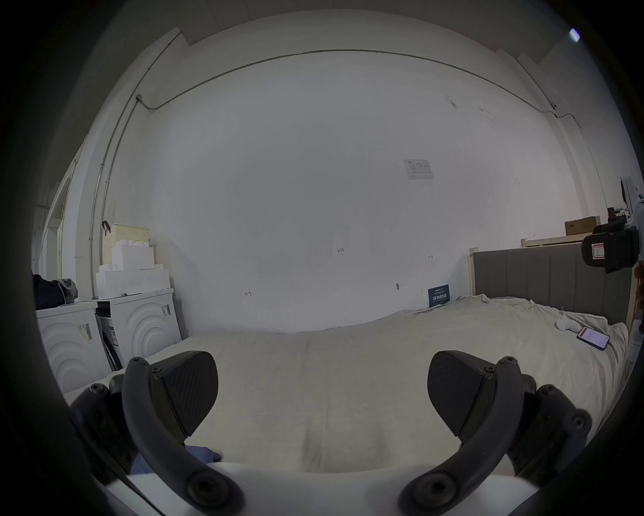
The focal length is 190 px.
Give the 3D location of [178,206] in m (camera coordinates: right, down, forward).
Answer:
(-1.187, -0.428, 1.244)

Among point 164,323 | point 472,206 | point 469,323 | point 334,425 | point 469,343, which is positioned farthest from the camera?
point 472,206

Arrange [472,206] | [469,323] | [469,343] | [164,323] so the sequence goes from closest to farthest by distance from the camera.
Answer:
1. [469,343]
2. [469,323]
3. [164,323]
4. [472,206]

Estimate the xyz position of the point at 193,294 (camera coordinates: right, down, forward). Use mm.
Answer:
(-981, 270, 1220)

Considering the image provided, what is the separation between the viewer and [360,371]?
56.9 cm

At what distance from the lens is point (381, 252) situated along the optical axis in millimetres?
1183

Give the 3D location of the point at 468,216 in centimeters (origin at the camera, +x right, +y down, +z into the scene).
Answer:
(112.7, -32.7, 116.4)

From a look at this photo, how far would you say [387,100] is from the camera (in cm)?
120.0

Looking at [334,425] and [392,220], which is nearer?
[334,425]

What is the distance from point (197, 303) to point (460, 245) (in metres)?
2.01

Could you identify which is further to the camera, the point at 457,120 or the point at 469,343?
the point at 457,120

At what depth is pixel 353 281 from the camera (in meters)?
1.18

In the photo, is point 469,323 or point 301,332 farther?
point 301,332

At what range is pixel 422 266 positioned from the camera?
3.839 ft

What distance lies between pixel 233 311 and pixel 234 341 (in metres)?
0.27

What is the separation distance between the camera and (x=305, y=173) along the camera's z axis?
3.976 feet

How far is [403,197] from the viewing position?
46.69 inches

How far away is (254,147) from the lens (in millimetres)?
1231

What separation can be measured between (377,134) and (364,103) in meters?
0.35

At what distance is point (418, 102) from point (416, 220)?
1162 millimetres

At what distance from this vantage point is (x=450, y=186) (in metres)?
1.17

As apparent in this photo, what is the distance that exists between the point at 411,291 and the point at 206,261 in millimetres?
1448

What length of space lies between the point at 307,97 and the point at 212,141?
893 mm
